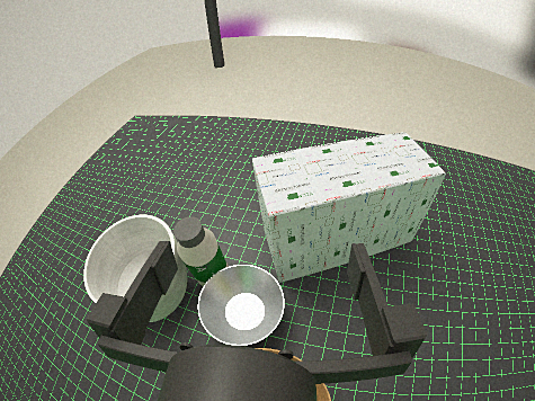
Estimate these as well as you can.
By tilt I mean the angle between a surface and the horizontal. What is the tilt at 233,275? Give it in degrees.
around 52 degrees
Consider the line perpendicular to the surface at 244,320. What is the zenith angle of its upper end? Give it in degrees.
around 0 degrees
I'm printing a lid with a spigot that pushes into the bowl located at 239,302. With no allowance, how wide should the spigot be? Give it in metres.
around 0.09m
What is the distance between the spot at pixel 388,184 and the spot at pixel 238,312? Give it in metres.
around 0.21m
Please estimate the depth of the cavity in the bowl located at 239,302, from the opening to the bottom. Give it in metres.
around 0.03m
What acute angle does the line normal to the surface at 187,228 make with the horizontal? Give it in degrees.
around 90 degrees
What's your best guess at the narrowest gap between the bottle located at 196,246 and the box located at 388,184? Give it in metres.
around 0.06m
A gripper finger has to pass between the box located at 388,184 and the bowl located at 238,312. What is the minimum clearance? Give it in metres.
around 0.01m
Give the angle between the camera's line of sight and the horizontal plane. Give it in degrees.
around 47 degrees
